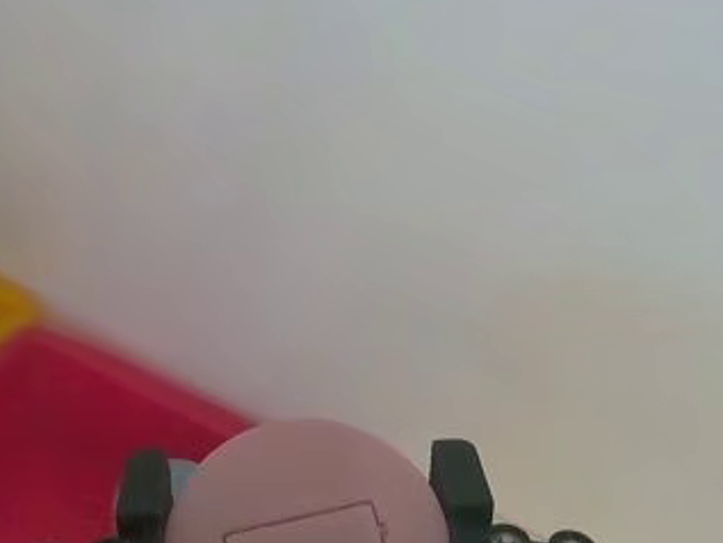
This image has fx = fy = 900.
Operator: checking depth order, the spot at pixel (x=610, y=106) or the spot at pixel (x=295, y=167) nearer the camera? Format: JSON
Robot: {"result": "spot at pixel (x=610, y=106)"}
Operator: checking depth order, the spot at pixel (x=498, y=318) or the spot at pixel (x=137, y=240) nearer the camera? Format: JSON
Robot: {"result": "spot at pixel (x=498, y=318)"}
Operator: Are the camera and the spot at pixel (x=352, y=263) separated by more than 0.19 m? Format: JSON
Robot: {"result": true}
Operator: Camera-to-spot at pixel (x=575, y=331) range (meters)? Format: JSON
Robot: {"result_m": 0.348}
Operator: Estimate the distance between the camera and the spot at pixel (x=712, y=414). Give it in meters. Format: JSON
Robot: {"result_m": 0.337}
